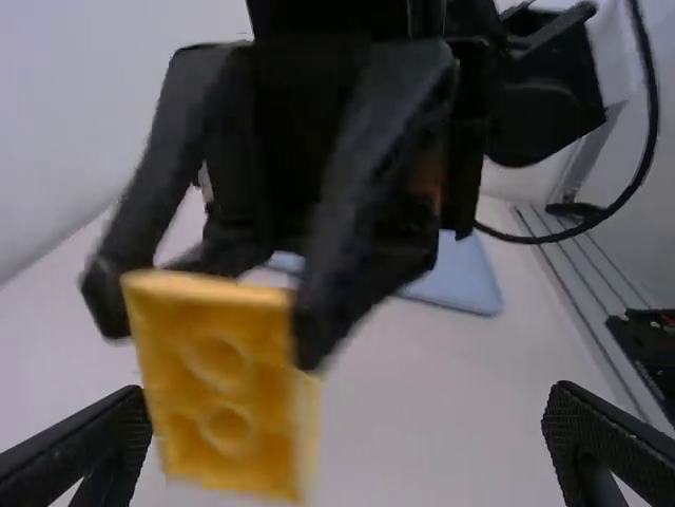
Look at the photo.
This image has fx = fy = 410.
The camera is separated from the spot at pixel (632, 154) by 799mm.
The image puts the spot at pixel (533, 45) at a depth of 192mm.
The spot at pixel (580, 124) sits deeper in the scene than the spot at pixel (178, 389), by 120mm.
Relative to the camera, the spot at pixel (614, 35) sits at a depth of 192mm.
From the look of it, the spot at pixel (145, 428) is 93mm from the camera.
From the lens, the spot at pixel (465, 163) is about 141mm away.
